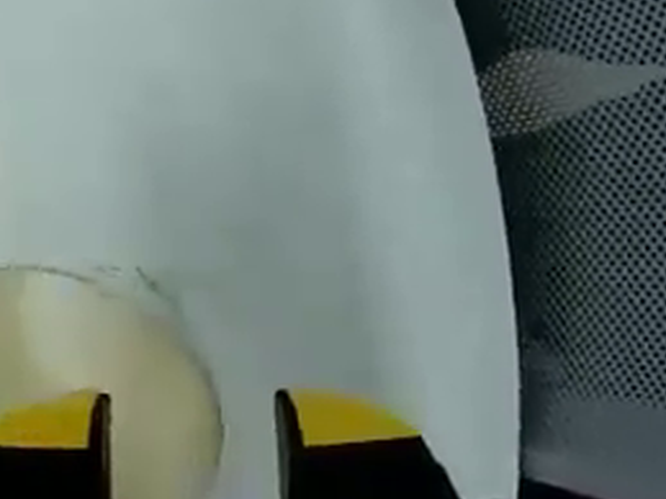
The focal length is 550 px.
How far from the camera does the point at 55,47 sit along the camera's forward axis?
156 mm

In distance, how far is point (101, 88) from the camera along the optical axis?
0.536 feet

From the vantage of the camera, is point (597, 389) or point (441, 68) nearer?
point (441, 68)

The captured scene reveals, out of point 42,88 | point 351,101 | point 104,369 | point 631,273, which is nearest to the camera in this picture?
point 104,369

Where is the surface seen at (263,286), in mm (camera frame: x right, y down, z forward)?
(-24, 13, 189)

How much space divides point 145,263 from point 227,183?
1.54 inches

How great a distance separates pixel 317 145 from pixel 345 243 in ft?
0.118

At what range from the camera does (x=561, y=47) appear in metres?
0.214

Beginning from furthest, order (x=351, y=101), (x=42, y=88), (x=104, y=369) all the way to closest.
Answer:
(x=351, y=101) > (x=42, y=88) > (x=104, y=369)

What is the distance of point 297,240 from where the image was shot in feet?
0.621

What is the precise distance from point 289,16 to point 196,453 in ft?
0.469

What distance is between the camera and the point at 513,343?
22.2 cm

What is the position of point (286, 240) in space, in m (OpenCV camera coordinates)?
(-0.016, -0.003, 0.188)

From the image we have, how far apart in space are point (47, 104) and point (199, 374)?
11.5 cm

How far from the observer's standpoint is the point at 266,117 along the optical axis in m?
0.180

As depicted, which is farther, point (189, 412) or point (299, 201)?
point (299, 201)

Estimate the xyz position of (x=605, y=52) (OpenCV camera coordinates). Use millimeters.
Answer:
(121, -74, 201)

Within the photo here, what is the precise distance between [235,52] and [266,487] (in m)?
0.166

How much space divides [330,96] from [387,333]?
0.293 feet

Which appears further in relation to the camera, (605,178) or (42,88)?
(605,178)

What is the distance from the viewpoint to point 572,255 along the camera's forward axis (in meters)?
0.232

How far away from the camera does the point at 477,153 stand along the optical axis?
0.204 meters

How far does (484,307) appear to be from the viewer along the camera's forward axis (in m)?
0.215
